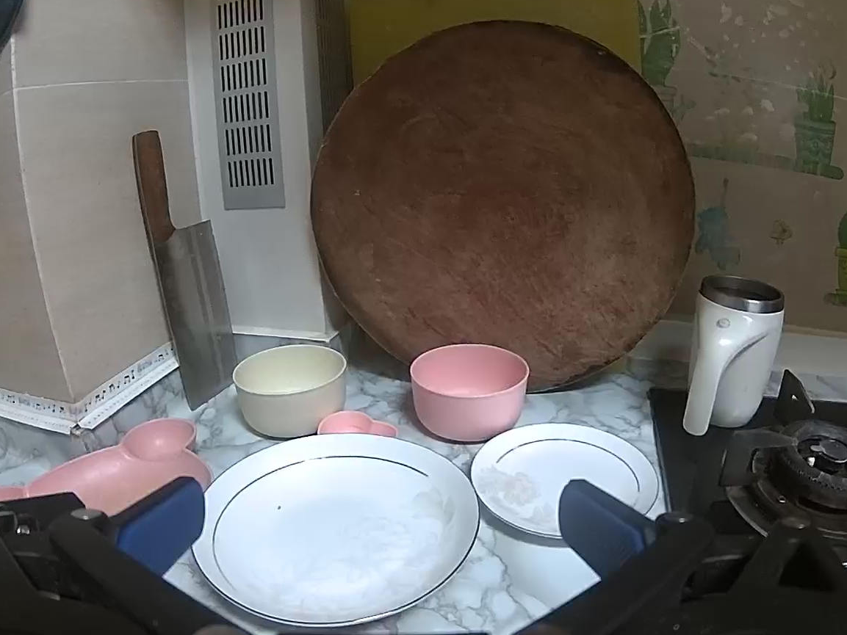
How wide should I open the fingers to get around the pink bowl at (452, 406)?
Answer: 10.2 centimeters
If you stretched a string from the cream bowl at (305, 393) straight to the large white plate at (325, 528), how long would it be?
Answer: 14.3 centimeters
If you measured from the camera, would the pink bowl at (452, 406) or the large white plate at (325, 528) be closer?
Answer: the large white plate
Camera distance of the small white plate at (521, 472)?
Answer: 44.7 centimeters
